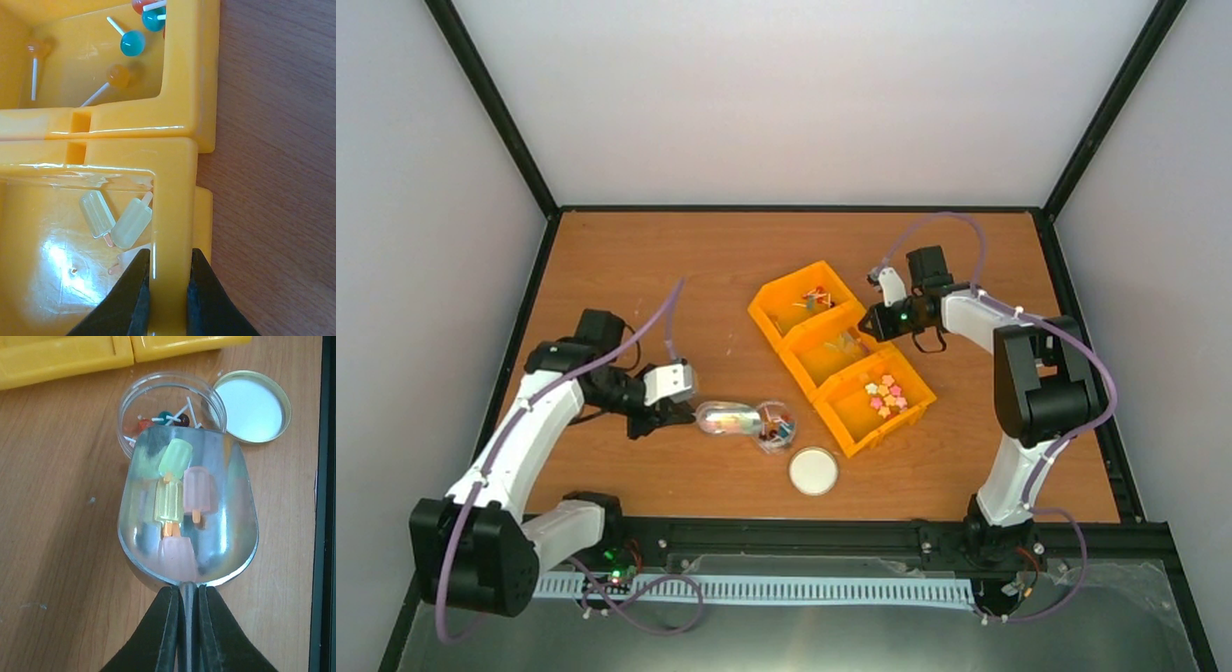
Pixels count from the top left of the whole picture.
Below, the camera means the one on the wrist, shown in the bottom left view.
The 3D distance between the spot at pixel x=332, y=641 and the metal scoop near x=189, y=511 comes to 0.193 meters.
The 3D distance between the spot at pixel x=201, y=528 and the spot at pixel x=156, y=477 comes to 0.032 meters.
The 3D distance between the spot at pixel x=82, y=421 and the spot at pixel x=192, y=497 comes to 0.184 meters.
